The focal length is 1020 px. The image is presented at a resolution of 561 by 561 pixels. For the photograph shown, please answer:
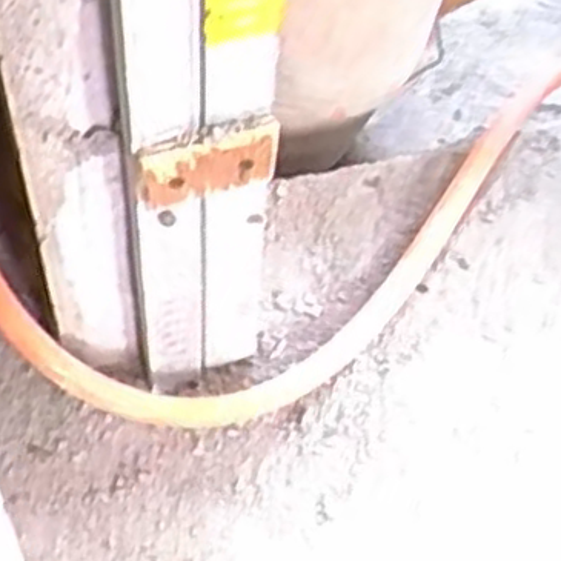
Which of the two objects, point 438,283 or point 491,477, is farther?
point 438,283

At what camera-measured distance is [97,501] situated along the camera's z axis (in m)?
0.63

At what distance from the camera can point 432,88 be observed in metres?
1.09

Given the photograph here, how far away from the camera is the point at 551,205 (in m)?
0.79

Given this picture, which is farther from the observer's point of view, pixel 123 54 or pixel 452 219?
pixel 452 219

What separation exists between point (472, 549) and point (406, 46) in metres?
0.37

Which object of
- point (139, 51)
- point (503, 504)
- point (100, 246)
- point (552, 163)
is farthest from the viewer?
point (552, 163)

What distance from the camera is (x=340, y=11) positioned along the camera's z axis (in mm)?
726

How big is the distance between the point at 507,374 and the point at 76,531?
0.30 meters

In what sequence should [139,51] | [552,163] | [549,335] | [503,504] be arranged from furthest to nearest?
[552,163]
[549,335]
[503,504]
[139,51]

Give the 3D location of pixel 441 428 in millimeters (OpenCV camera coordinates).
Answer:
(103, 95, 668)

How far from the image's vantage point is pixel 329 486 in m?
0.64

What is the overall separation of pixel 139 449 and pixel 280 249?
0.19 m

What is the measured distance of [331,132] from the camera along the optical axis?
3.180ft

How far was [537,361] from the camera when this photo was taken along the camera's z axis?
27.69 inches

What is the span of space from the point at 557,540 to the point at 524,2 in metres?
0.72

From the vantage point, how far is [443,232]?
29.93 inches

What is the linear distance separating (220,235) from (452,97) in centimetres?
59.5

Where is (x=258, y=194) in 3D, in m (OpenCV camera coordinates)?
(-0.012, -0.045, 0.539)

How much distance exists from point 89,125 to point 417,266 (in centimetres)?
31.5

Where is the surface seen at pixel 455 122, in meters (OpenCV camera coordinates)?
(0.180, -0.163, 1.072)

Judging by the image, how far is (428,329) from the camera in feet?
2.34

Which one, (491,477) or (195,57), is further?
(491,477)
